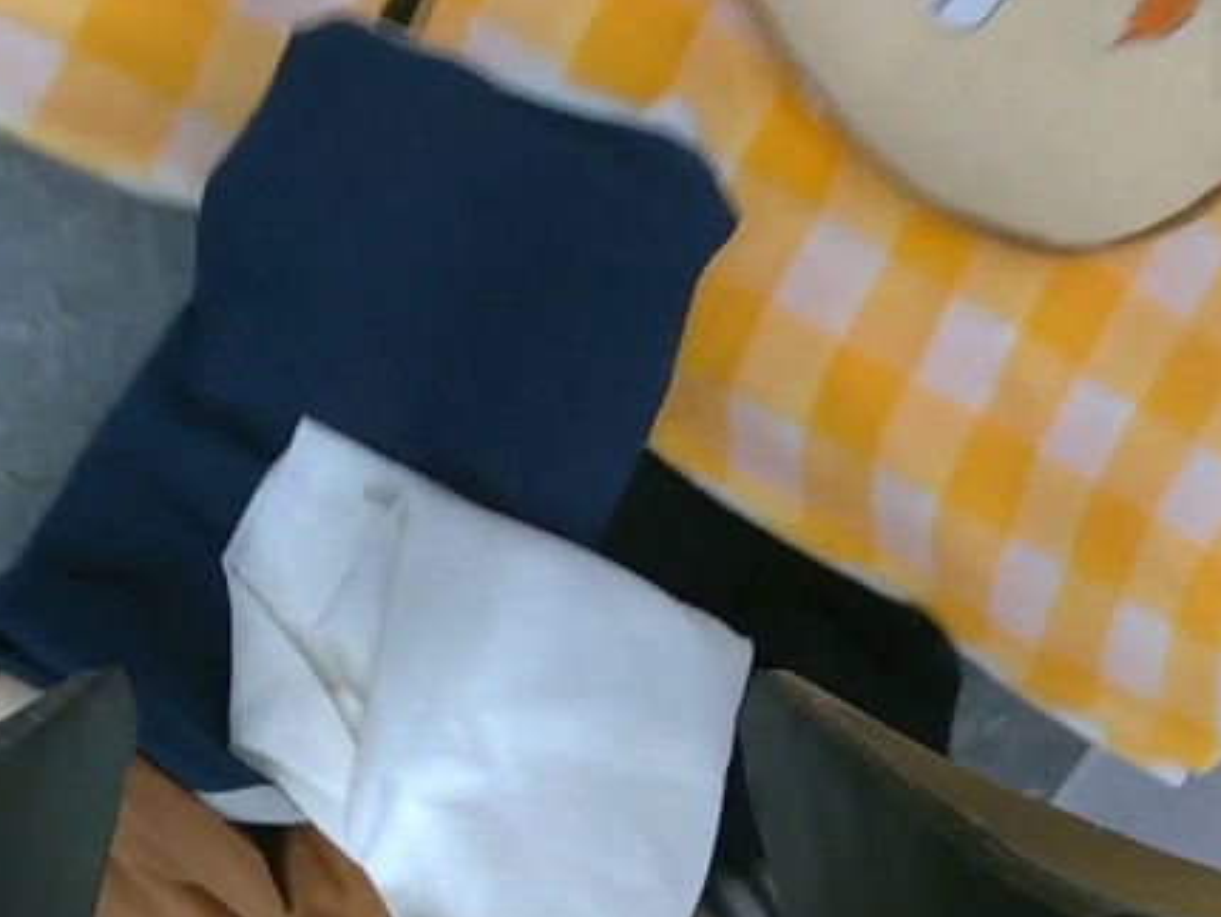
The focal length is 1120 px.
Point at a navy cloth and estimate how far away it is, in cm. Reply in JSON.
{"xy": [450, 268], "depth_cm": 23.4}
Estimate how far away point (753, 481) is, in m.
0.29
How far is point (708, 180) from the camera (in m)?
0.24
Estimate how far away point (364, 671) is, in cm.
25.2
